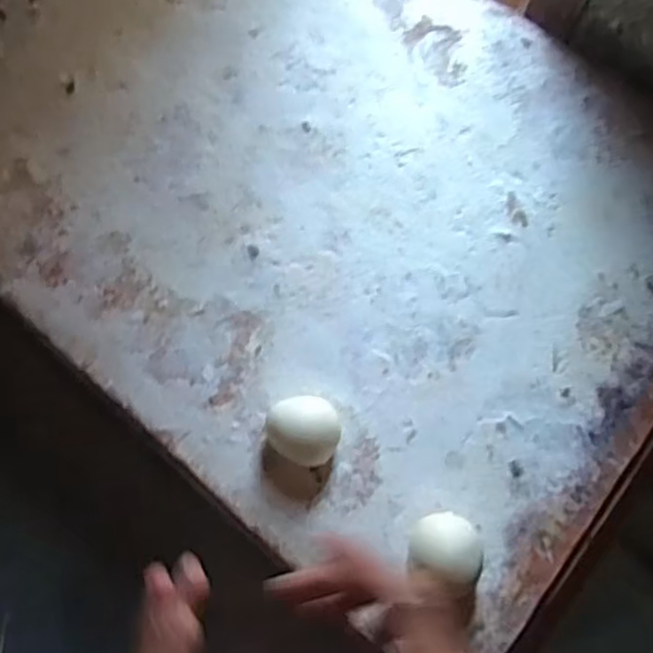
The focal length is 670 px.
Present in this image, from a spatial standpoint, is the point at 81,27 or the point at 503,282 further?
the point at 81,27

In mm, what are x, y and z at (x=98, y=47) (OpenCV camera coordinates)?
(-180, -221, 510)

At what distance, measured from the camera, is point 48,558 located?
0.50 metres

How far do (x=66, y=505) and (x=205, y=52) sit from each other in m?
0.37

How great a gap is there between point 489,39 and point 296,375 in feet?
1.03

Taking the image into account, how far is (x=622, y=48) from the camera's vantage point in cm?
51.7

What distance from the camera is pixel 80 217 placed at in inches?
18.27

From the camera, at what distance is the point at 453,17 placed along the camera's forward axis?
531mm

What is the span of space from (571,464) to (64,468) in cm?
36.9

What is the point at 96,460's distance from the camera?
1.786 ft

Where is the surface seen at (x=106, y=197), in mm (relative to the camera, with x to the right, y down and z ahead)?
(-157, -93, 469)

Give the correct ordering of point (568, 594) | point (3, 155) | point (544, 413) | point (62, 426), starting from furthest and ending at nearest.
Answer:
point (568, 594) > point (62, 426) > point (3, 155) > point (544, 413)

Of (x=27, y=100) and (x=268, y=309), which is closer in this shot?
(x=268, y=309)

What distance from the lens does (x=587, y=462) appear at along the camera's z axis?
1.397ft

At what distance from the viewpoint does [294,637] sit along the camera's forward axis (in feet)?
1.89

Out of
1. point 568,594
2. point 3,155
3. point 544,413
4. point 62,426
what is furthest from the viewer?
point 568,594

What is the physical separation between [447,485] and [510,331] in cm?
10.8

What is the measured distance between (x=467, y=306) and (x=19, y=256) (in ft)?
1.01

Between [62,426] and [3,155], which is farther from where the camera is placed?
[62,426]

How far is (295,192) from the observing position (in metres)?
0.48

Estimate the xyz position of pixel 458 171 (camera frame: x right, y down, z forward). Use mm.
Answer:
(96, -113, 487)

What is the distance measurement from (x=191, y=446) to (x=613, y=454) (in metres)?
0.26

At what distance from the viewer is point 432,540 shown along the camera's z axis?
0.39m
